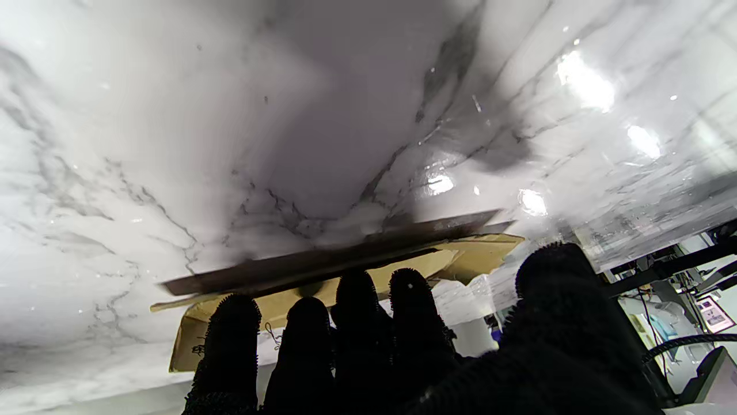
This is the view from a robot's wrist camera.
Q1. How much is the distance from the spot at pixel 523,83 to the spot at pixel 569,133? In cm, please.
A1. 4.9

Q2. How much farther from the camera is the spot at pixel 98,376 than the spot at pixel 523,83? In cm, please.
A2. 18.1

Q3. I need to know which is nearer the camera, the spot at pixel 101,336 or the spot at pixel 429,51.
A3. spot at pixel 429,51

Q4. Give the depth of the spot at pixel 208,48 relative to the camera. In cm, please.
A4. 6.1

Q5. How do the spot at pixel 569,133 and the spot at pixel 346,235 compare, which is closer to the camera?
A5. spot at pixel 569,133

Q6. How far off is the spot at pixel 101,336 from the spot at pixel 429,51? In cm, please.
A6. 23.6

